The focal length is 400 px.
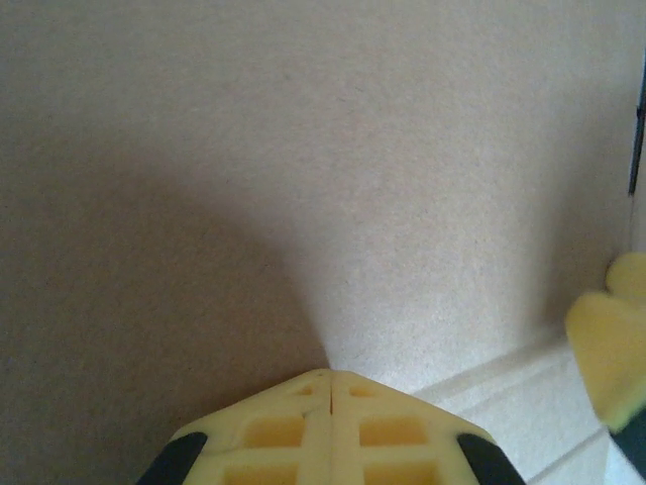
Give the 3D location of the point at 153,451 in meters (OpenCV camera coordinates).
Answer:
(-0.033, 0.041, 0.078)

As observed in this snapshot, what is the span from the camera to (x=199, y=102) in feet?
0.24

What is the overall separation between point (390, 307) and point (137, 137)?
7.1 cm

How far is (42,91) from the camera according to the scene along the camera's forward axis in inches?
2.37

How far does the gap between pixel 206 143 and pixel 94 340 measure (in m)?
0.04

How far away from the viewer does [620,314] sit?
0.394ft

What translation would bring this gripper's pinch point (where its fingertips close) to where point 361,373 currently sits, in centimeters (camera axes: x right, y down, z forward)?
(0.9, -0.1, 0.9)

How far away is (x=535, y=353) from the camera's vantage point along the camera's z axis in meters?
0.15

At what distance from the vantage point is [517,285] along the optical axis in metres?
0.13

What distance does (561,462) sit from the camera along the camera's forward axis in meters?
0.17

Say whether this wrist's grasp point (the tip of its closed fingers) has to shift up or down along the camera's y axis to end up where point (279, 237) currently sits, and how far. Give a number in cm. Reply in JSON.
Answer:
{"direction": "up", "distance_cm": 3.6}

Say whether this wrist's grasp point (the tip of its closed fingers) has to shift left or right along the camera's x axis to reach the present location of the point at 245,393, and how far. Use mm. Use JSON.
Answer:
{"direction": "left", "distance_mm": 18}

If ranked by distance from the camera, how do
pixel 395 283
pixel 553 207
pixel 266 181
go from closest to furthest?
1. pixel 266 181
2. pixel 395 283
3. pixel 553 207

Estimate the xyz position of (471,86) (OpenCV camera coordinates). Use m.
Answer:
(0.041, -0.043, 0.109)

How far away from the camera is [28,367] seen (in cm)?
6.5

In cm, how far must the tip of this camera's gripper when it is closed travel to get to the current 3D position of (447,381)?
4.7

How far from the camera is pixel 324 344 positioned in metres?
0.10

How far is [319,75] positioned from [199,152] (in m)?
0.03

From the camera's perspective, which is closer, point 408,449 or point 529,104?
point 408,449

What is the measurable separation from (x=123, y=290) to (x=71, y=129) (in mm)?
28

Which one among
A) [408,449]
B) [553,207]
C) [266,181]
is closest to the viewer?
[408,449]

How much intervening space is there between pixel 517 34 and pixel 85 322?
0.13 m

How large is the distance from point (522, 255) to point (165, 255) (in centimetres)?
11.3

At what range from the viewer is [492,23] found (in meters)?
0.11

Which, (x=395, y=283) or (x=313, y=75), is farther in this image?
(x=395, y=283)

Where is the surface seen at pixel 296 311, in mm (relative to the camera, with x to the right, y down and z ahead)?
(-6, 15, 90)

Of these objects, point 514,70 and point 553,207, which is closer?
point 514,70
